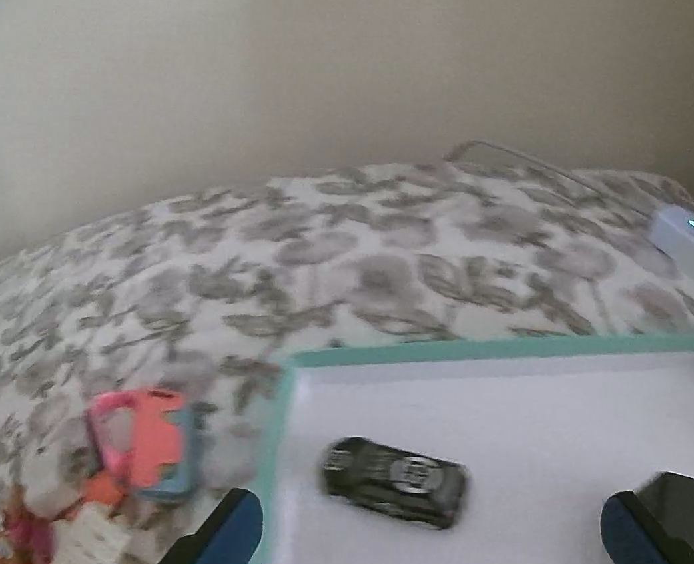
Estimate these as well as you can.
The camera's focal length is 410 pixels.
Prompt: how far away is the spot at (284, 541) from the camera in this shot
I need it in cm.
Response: The depth is 17.4 centimeters.

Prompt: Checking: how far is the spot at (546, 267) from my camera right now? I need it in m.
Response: Around 0.288 meters.

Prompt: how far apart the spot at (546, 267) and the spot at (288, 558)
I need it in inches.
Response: About 10.4 inches apart.

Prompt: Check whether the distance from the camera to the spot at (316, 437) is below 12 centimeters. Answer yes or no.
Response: no

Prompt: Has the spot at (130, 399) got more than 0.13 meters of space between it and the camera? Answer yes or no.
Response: yes

